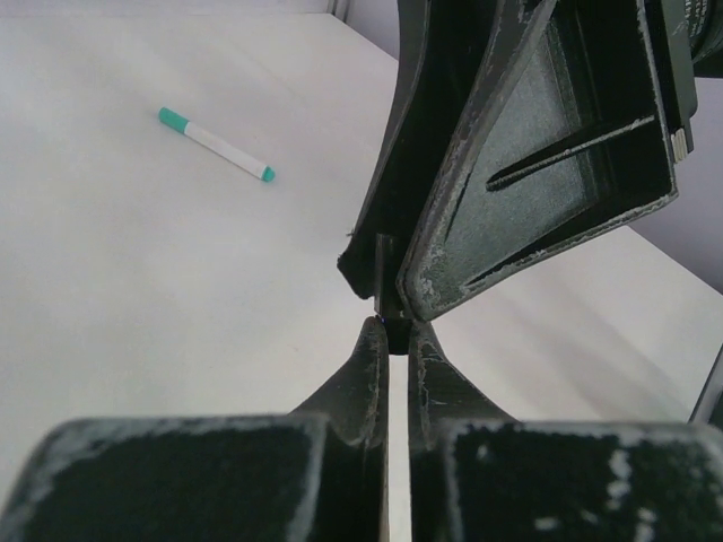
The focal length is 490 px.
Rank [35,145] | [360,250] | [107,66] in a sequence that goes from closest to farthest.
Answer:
1. [360,250]
2. [35,145]
3. [107,66]

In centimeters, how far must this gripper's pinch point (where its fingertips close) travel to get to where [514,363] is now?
24.2

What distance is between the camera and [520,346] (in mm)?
375

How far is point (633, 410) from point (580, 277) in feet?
0.48

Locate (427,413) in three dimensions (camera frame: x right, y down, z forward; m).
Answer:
(0.011, 0.023, 0.078)

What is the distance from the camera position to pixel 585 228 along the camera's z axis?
0.13m

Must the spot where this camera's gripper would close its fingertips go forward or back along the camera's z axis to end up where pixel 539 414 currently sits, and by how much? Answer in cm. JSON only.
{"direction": "forward", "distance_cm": 18.4}

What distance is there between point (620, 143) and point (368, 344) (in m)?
0.09

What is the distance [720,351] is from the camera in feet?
1.42

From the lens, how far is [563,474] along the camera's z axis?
0.102ft

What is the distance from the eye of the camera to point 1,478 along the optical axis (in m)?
0.24

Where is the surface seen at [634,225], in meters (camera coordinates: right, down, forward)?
(0.357, -0.060, 0.601)

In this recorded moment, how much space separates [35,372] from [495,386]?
280mm

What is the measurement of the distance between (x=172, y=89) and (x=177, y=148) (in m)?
0.10

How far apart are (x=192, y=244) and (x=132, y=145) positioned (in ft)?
0.41

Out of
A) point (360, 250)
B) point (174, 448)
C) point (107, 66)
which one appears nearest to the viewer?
point (174, 448)

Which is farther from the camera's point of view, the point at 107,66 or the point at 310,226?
the point at 107,66

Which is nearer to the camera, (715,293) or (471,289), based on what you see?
(471,289)

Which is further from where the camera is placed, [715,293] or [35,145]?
[715,293]

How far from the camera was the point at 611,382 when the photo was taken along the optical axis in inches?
14.63

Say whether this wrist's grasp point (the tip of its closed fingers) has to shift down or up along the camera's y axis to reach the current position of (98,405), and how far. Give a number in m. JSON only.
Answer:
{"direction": "down", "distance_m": 0.053}

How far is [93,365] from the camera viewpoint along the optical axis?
0.28 m

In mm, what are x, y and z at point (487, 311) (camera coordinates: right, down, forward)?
(105, 33, 393)

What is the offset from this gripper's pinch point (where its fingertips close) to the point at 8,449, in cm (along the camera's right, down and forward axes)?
(-18.0, 6.7, 9.7)

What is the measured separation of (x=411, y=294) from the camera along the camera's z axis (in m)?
0.12

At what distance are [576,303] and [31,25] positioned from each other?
59.8 cm

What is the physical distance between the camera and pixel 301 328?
33.6 cm
